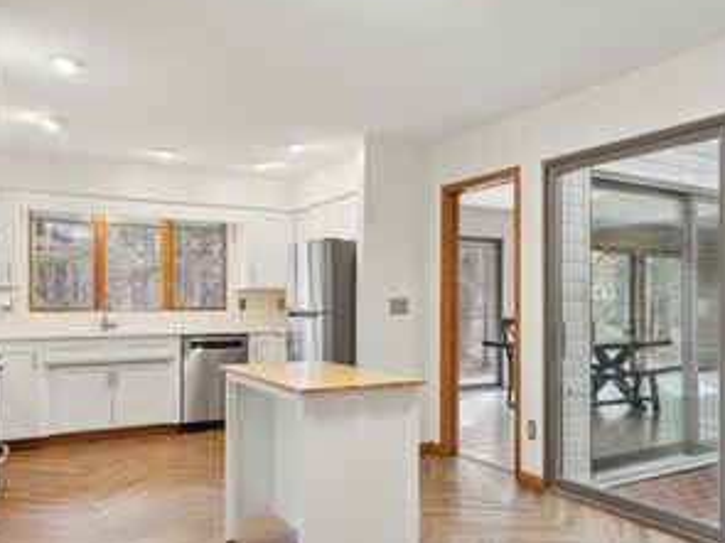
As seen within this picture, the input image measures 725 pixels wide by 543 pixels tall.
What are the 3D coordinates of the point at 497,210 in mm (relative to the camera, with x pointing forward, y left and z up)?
(9144, -1887, 827)

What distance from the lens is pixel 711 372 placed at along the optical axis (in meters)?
3.42

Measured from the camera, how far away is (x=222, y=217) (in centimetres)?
680

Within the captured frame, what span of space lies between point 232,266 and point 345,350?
2063 millimetres

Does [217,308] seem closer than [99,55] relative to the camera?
No

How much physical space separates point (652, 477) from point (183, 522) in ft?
9.04

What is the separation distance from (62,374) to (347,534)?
3936 millimetres

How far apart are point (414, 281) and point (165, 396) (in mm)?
2552

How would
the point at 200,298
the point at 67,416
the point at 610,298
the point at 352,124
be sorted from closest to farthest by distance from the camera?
the point at 610,298, the point at 352,124, the point at 67,416, the point at 200,298

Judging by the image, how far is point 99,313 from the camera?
6475 mm

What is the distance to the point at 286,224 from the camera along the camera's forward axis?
7025mm

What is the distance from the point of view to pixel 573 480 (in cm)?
409

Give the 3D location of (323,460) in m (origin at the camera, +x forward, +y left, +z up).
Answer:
(2.64, 0.14, -0.75)

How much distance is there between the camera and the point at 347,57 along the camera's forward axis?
3.61 metres

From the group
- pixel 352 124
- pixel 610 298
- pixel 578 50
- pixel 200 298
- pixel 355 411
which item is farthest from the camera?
pixel 200 298

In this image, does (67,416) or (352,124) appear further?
(67,416)

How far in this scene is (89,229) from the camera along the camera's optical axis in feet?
21.4

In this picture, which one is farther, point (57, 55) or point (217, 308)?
point (217, 308)

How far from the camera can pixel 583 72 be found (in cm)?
369

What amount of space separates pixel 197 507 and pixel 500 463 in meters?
2.18

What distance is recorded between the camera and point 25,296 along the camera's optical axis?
6.23m

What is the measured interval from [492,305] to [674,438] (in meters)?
5.63

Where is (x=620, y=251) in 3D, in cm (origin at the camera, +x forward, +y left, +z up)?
(408, -162, 12)
